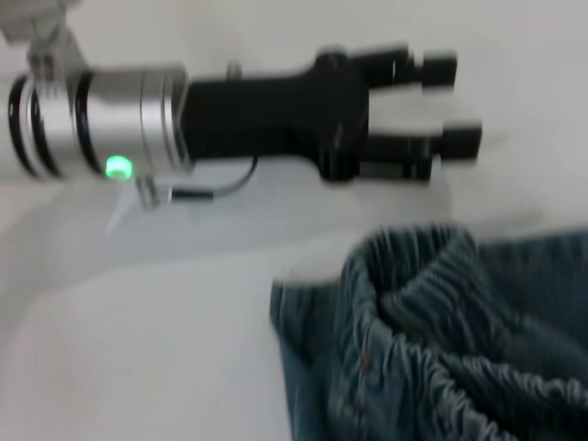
nearer of the spot at (175, 294) and the spot at (4, 107) - The spot at (4, 107)
farther one between the spot at (292, 244) and the spot at (254, 383) - The spot at (292, 244)
the spot at (453, 113) z-depth - 38.5 cm
the spot at (439, 50) distance from lens - 42.2 cm
spatial distance the spot at (453, 113) to the spot at (398, 105) - 4.0 cm
the spot at (398, 105) observed depth - 40.2 cm
